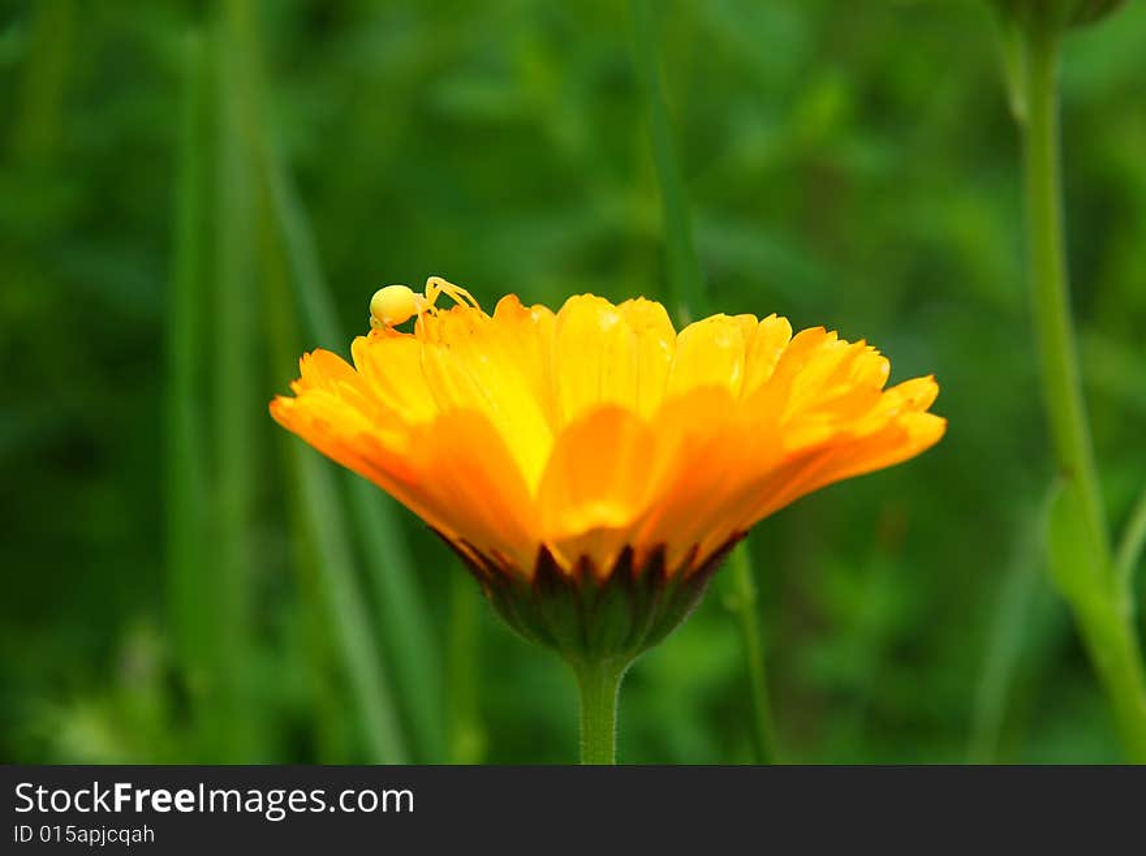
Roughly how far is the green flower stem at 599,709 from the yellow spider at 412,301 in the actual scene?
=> around 4 cm
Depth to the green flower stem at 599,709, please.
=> around 20 cm
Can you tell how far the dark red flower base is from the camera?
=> around 20 cm
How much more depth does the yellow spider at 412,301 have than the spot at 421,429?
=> around 3 cm
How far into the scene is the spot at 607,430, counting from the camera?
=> around 18 cm
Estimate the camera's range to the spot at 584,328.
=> around 21 cm
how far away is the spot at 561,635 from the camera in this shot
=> around 20 cm
